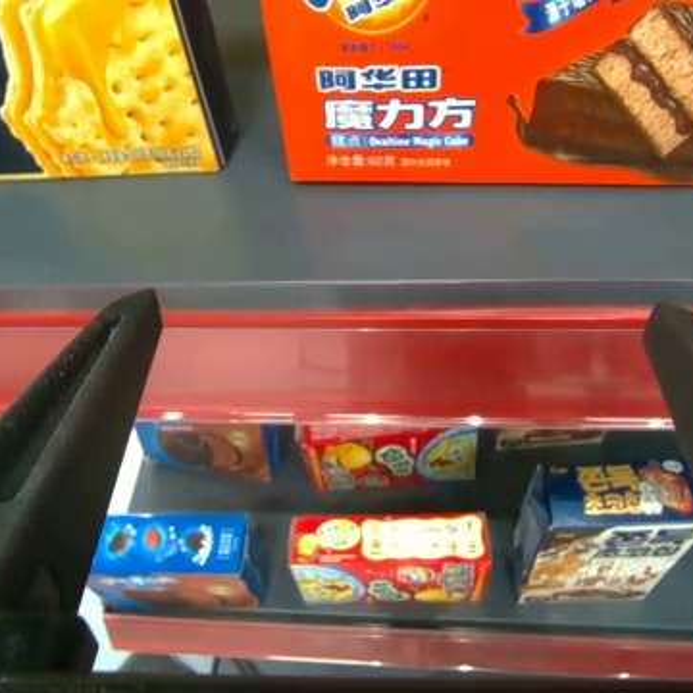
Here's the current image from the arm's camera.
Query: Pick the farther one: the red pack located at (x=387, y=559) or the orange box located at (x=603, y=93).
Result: The red pack, by depth.
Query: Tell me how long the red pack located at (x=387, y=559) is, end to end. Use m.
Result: Around 0.148 meters long.
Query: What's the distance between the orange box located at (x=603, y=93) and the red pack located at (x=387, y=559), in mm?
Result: Close to 356 millimeters.
